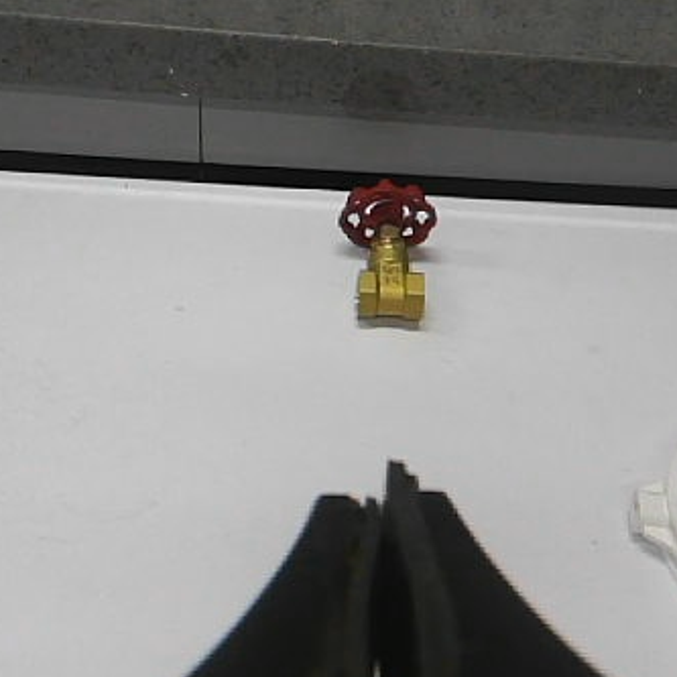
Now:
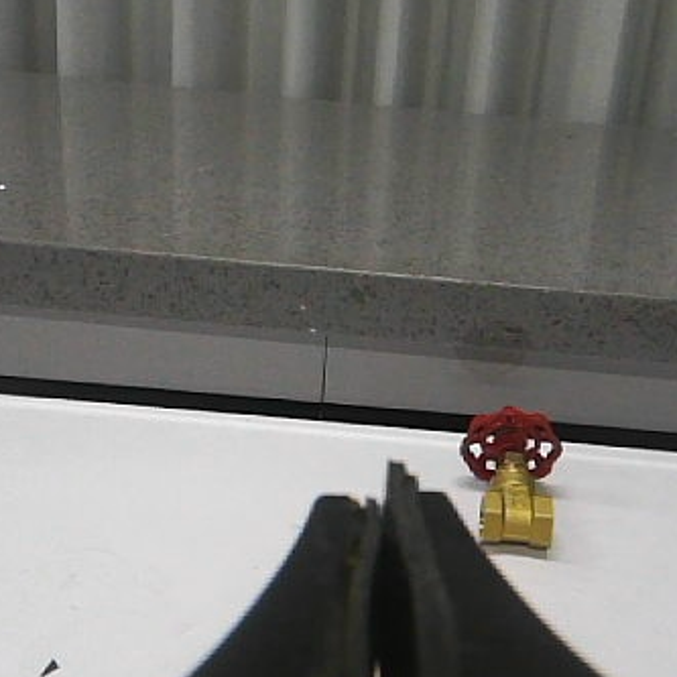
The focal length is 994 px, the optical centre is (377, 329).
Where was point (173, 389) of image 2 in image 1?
[44, 152]
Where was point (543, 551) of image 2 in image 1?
[415, 323]
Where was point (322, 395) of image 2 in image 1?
[195, 156]
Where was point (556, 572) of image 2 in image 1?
[425, 343]
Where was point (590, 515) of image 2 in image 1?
[460, 279]
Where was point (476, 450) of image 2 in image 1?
[354, 220]
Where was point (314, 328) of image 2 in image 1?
[184, 92]
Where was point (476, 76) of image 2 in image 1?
out of view
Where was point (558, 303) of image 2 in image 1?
[436, 63]
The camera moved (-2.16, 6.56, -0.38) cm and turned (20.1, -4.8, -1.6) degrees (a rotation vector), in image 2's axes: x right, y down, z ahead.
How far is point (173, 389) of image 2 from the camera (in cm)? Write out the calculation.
Match in image 1: (44, 152)
Lens distortion: small
Corrected for the turn = (44, 152) rotated by (-20.1, 4.8, 1.6) degrees = (136, 497)
Shift in y = 497 - 389 = 108 px
Pixels from centre = 497 - 329 = 168 px
Depth = (focal length · move down - pixels from centre · move ahead) / shift = (994 · 6.56 - 168 · (-0.38)) / 108 = (6520.64 - (-63.84)) / 108 = 6584.48 / 108 = 61.0 cm
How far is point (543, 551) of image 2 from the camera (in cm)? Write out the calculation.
Match in image 1: (415, 323)
Lens distortion: small
Corrected for the turn = (415, 323) rotated by (-20.1, 4.8, 1.6) degrees = (500, 690)
Shift in y = 690 - 551 = 139 px
Pixels from centre = 690 - 329 = 361 px
Depth = (focal length · move down - pixels from centre · move ahead) / shift = (994 · 6.56 - 361 · (-0.38)) / 139 = (6520.64 - (-137.18)) / 139 = 6657.82 / 139 = 47.9 cm
